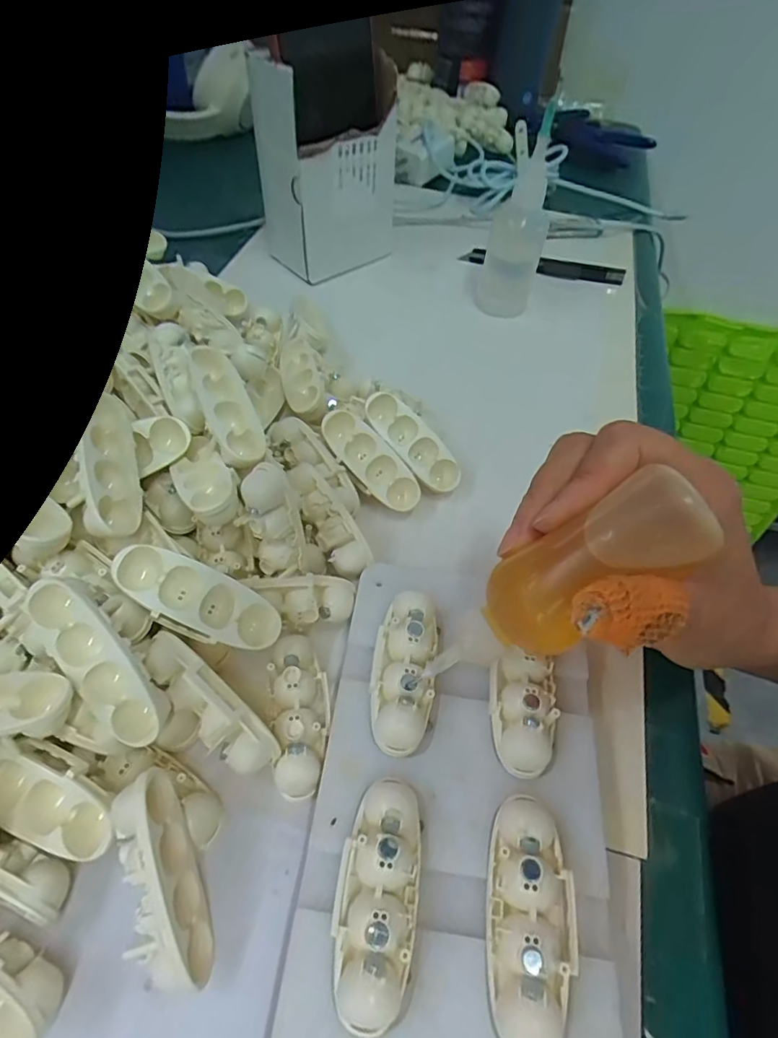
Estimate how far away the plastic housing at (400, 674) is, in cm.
20.6
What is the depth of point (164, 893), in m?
0.159
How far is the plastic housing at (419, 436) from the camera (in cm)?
28.7
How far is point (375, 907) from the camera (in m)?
0.157
